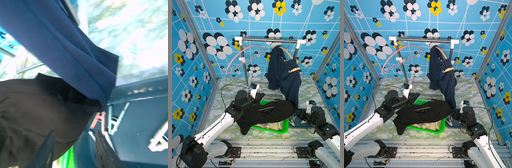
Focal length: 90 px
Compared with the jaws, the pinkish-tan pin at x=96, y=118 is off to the right.
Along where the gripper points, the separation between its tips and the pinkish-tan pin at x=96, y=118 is 4.3 inches.
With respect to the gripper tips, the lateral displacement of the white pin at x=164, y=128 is 6.7 inches right.
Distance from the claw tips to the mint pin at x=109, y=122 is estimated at 6.1 inches.
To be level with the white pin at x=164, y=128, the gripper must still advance 2.3 inches.
